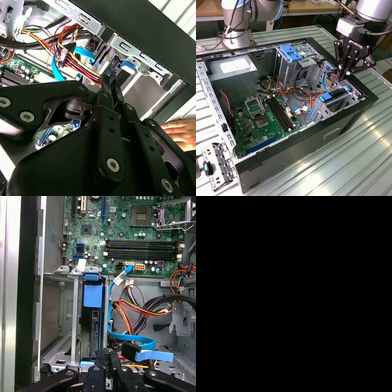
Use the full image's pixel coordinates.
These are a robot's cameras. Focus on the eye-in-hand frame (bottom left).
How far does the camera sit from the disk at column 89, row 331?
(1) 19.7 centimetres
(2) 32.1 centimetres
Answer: 1
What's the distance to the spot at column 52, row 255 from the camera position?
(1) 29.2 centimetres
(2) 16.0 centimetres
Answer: 1
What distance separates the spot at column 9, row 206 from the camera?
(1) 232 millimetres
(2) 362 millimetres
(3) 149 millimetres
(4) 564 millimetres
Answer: 2
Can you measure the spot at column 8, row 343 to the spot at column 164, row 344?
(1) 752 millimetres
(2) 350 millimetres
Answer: 2
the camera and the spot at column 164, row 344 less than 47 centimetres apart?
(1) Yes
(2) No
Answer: 1
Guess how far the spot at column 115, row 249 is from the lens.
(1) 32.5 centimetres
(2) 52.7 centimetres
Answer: 1
